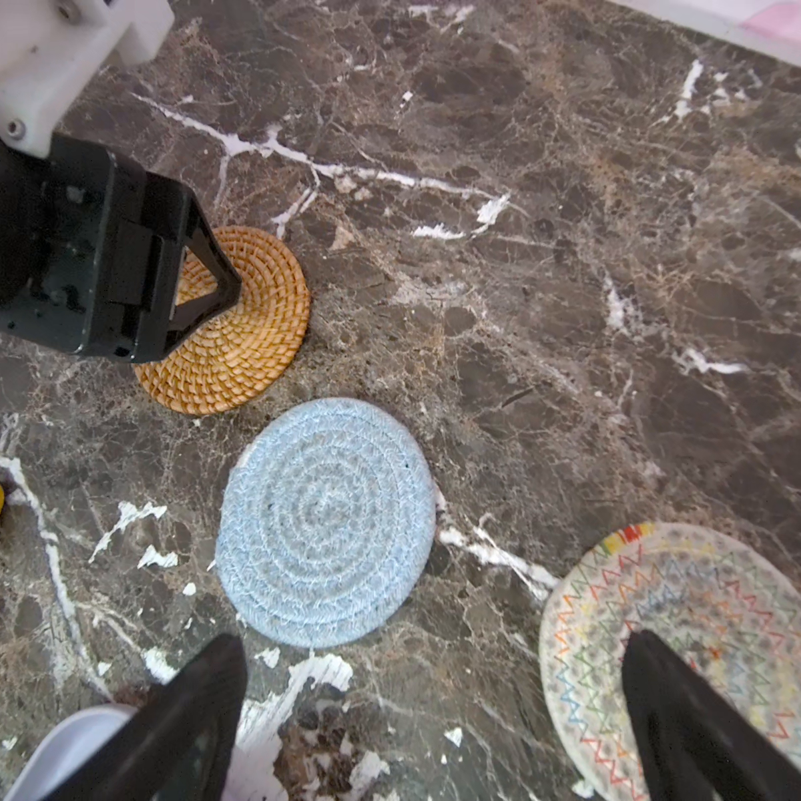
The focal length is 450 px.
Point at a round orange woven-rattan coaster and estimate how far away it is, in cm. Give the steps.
Location: (245, 348)
Edges: (185, 413), (283, 243)
Apparent size = √((283 − 185)² + (413 − 243)²) = 196 px
True size ≈ 10.2 cm
Distance = focal length × true size / apparent size = 450 × 10.2 / 196 = 23.4 cm
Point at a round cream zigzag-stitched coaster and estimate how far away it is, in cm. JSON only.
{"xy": [729, 609], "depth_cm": 17.8}
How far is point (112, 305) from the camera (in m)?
0.159
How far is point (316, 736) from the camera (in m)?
0.194
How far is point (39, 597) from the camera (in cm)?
22.7
